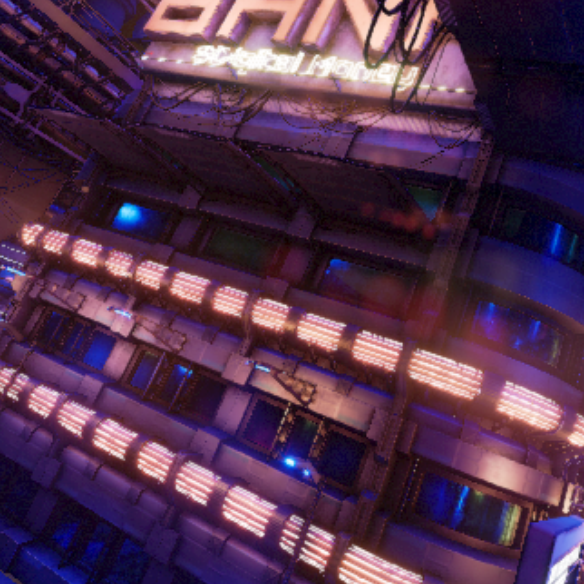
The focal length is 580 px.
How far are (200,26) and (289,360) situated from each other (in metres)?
13.7

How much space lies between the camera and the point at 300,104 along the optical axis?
20136 mm

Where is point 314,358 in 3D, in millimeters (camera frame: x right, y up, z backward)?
(794, -1762, -17482)

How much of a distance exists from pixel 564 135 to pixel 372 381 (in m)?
8.45

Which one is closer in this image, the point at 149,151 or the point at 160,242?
the point at 149,151

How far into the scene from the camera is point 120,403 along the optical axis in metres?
20.4

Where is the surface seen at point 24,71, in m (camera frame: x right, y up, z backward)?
(-12.85, 11.05, -29.98)

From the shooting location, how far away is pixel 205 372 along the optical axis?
65.0ft

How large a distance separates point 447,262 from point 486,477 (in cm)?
552

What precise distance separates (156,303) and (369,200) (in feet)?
29.3

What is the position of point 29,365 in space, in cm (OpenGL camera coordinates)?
(-865, -218, -2287)

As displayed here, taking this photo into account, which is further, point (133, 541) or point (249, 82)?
point (249, 82)

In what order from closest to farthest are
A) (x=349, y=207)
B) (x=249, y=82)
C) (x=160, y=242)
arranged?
1. (x=349, y=207)
2. (x=249, y=82)
3. (x=160, y=242)

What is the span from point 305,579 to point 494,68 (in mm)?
13214

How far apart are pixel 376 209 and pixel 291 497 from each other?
7.85 metres

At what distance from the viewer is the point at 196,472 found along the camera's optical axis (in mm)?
17261

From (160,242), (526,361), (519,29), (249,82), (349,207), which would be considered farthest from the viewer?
(160,242)

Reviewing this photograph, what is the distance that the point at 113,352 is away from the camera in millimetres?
21795

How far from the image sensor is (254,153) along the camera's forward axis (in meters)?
20.5

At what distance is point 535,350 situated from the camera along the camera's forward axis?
15953mm

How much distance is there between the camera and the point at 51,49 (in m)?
29.8

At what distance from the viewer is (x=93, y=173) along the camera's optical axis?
80.7 feet

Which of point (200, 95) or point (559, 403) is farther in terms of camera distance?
point (200, 95)
